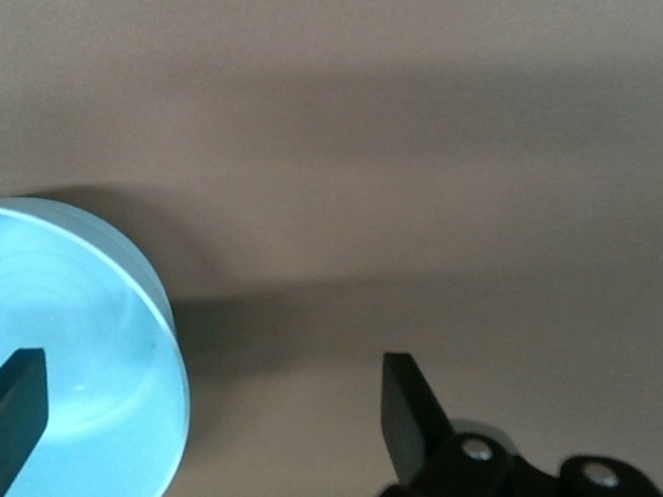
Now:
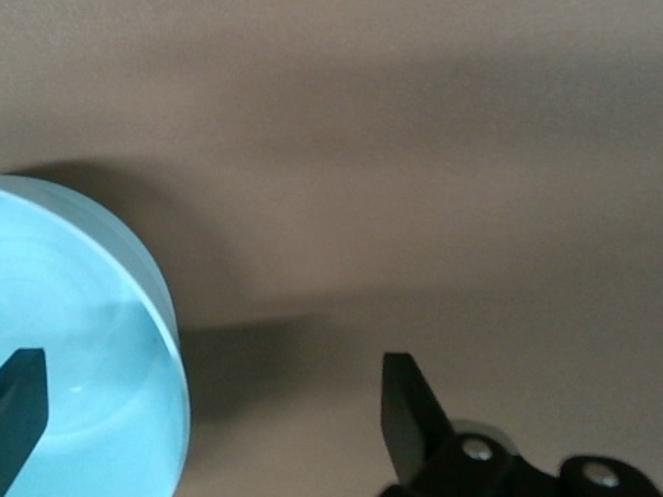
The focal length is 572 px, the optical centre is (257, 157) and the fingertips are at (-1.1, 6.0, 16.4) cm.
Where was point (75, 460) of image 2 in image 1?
[82, 449]
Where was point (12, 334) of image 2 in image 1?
[25, 334]
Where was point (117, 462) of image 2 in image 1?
[121, 448]
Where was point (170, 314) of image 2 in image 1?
[169, 317]
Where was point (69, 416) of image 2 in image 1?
[73, 412]
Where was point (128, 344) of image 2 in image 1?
[130, 345]
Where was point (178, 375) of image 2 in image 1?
[176, 374]
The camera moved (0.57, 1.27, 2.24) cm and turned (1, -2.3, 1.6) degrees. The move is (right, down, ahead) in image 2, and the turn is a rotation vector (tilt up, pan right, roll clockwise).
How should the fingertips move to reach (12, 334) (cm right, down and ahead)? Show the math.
In image 1: (25, 334)
Lens distortion: small
With the camera's turn undone = (25, 334) rotated by (-1, 2.3, -1.6) degrees = (55, 348)
Disparity in x = 55 − 12 = 43 px
Pixels from centre = 55 − 257 = -202 px
Depth = (focal length × move right − pixels from centre × move ahead) / disparity = (572 × 0.57 − (-202) × 2.24) / 43 = (326.04 − (-452.48)) / 43 = 778.52 / 43 = 18.1 cm
Right of the camera = (x − centre x) × depth / focal length = (12 − 257) × 18.1 / 572 = -7.8 cm
Down from the camera = (y − centre y) × depth / focal length = (334 − 157) × 18.1 / 572 = 5.6 cm
From the fingertips = (right, down, depth) − fingertips = (-7.8, 5.6, 18.1) − (-1.1, 6.0, 16.4) = (-6.7, -0.4, 1.7) cm
Between the fingers? no
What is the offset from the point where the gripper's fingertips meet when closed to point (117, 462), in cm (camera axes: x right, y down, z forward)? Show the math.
In image 1: (121, 448)
Lens distortion: small
With the camera's turn undone = (121, 448) rotated by (-1, 2.3, -1.6) degrees = (152, 462)
Disparity in x = 152 − 117 = 35 px
Pixels from centre = 152 − 257 = -105 px
Depth = (focal length × move right − pixels from centre × move ahead) / disparity = (572 × 0.57 − (-105) × 2.24) / 35 = (326.04 − (-235.2)) / 35 = 561.24 / 35 = 16.0 cm
Right of the camera = (x − centre x) × depth / focal length = (117 − 257) × 16.0 / 572 = -3.9 cm
Down from the camera = (y − centre y) × depth / focal length = (462 − 157) × 16.0 / 572 = 8.5 cm
From the fingertips = (right, down, depth) − fingertips = (-3.9, 8.5, 16.0) − (-1.1, 6.0, 16.4) = (-2.8, 2.5, -0.4) cm
Between the fingers? no
